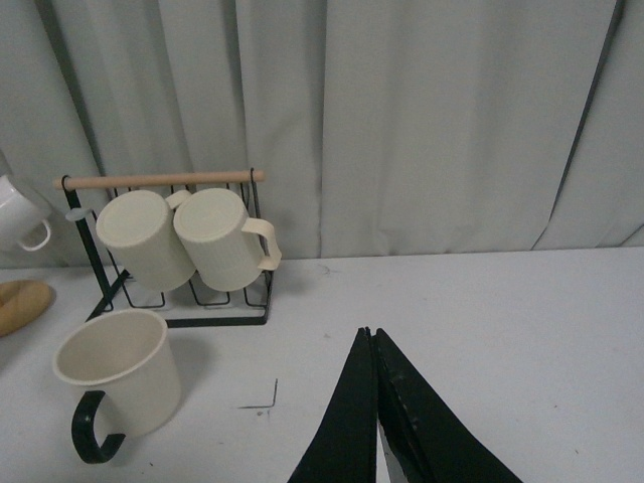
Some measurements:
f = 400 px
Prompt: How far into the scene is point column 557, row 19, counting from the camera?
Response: ~42.5 cm.

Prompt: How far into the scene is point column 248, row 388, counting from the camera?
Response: ~40.9 cm.

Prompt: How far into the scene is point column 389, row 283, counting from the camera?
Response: ~56.5 cm.

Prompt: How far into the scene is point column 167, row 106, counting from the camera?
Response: ~47.7 cm.

